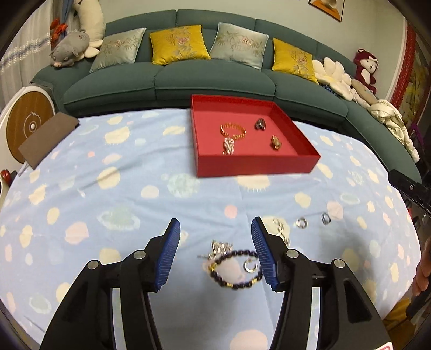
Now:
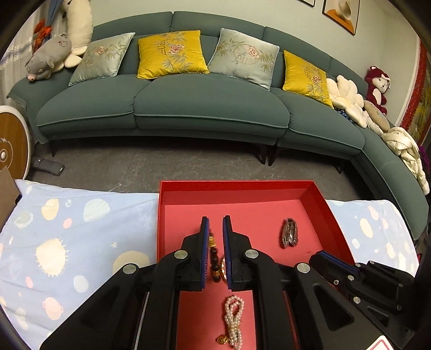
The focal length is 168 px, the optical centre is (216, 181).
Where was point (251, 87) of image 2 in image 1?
[245, 68]
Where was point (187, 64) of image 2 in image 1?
[192, 52]
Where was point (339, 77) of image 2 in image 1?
[325, 58]
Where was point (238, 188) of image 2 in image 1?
[229, 102]
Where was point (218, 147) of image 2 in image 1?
hidden
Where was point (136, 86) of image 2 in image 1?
[154, 68]
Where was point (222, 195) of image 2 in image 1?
[221, 106]
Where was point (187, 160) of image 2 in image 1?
hidden
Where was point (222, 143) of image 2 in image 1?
hidden
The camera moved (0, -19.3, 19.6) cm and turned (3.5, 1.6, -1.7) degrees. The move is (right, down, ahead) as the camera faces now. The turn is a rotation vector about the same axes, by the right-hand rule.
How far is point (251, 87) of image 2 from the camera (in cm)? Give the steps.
Same point in image 1: (245, 68)
Lens distortion: too large to triangulate
Estimated depth: about 77.9 cm
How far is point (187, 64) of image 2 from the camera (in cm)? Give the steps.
Same point in image 1: (192, 52)
Lens distortion: too large to triangulate
Estimated depth: about 77.5 cm
